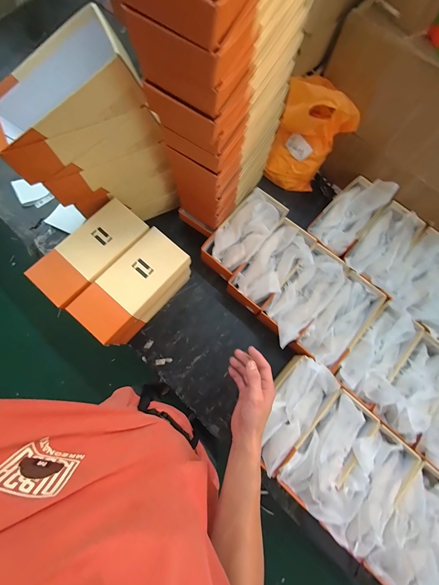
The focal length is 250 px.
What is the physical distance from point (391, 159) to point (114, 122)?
748mm

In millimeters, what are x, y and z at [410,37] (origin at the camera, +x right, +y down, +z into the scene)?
(411, -549, 542)

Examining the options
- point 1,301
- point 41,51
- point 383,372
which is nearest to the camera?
point 41,51

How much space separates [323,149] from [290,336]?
0.56 meters

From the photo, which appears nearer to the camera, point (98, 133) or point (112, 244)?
point (98, 133)

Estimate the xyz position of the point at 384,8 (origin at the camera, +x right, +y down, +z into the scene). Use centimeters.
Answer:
(34.9, -60.3, 53.5)

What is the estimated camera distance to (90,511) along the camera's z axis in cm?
21.5

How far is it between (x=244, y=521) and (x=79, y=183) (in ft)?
2.37

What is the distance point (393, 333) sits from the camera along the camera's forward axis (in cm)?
68.5

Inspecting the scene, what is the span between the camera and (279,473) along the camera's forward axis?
1.936 ft

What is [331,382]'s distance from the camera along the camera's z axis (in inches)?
25.38

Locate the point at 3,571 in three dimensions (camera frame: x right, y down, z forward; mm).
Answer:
(-134, 173, 156)

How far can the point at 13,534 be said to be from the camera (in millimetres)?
175

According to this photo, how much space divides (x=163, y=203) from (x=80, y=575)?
79.3 cm

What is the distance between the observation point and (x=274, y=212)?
0.77 metres

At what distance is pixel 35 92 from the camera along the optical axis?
0.49m

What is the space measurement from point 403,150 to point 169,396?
54.97 inches

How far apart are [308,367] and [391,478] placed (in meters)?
0.33

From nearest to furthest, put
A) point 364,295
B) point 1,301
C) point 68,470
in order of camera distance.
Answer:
point 68,470 → point 364,295 → point 1,301

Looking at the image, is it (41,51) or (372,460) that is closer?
(41,51)

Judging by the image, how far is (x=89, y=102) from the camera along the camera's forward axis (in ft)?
1.42

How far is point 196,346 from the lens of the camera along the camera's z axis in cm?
75.4

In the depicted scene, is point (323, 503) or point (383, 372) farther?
point (383, 372)
